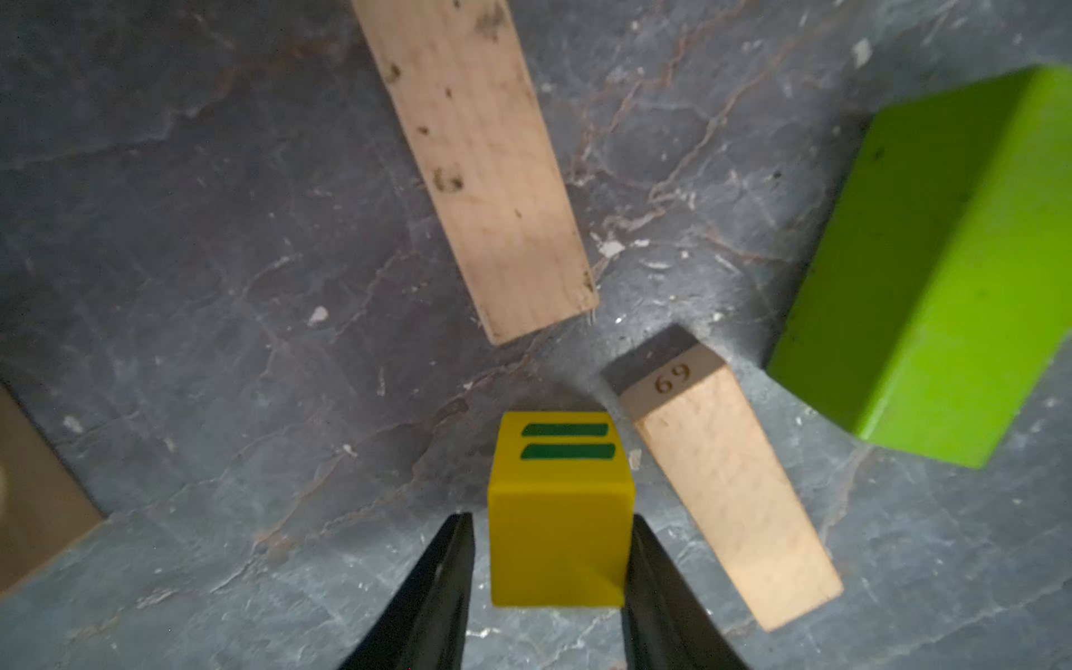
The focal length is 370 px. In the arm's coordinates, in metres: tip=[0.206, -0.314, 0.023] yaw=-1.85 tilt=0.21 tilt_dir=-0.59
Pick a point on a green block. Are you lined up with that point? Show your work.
Green block: at (928, 324)
Going straight down, the gripper lands at: (540, 537)
Error right in the picture ≈ 0.066 m
Error up in the picture ≈ 0.057 m
Picture right, in the arm's axes = (cos(yaw), sin(yaw)) = (cos(-1.85), sin(-1.85)) = (-0.276, -0.961)
Picture up, in the arm's axes = (-sin(yaw), cos(yaw)) = (0.961, -0.276)
Move = error right × picture right + error up × picture up = 0.066 × (-0.276, -0.961) + 0.057 × (0.961, -0.276) = (0.037, -0.079) m
Target = tip + move = (0.206, -0.314) + (0.037, -0.079) = (0.243, -0.393) m
Distance to move = √(0.037² + (-0.079)²) = 0.087 m
Lined up (within 0.02 m)? 0.087 ≥ 0.02, so no
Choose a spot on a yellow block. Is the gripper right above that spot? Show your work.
Yellow block: at (560, 492)
Going straight down, the gripper lands at: (540, 537)
Error right in the picture ≈ 0.003 m
Error up in the picture ≈ 0.027 m
Picture right, in the arm's axes = (cos(yaw), sin(yaw)) = (cos(-1.85), sin(-1.85)) = (-0.276, -0.961)
Picture up, in the arm's axes = (-sin(yaw), cos(yaw)) = (0.961, -0.276)
Move = error right × picture right + error up × picture up = 0.003 × (-0.276, -0.961) + 0.027 × (0.961, -0.276) = (0.025, -0.010) m
Target = tip + move = (0.206, -0.314) + (0.025, -0.010) = (0.231, -0.324) m
Distance to move = √(0.025² + (-0.010)²) = 0.027 m
Lined up (within 0.02 m)? 0.027 ≥ 0.02, so no
